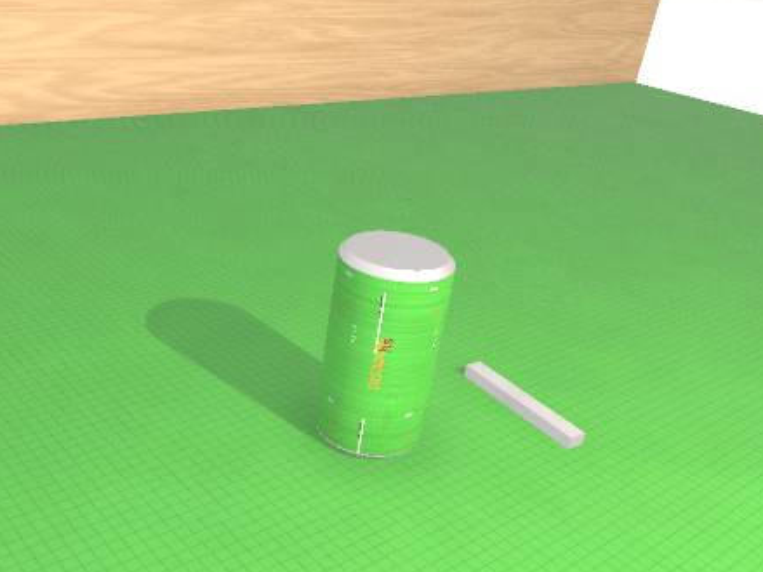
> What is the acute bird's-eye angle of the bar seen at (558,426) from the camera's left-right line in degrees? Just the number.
53
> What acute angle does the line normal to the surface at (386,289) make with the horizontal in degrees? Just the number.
0
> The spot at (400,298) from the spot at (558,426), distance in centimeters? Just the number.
16.4
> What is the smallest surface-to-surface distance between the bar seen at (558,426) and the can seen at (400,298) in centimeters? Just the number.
7.6
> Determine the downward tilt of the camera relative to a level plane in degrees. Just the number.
23
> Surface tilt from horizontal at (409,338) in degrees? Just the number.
90
